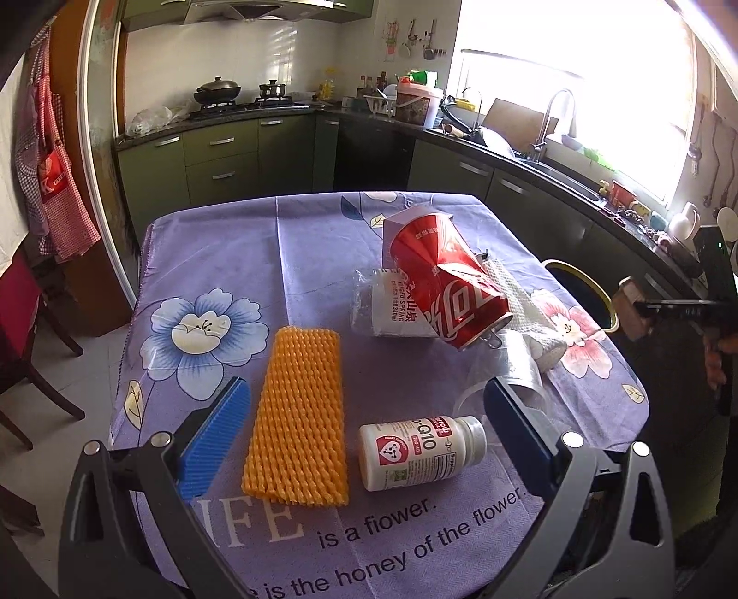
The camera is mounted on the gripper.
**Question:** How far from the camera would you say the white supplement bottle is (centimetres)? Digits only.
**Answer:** 15.7

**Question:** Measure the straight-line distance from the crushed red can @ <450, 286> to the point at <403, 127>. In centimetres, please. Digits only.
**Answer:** 120.4

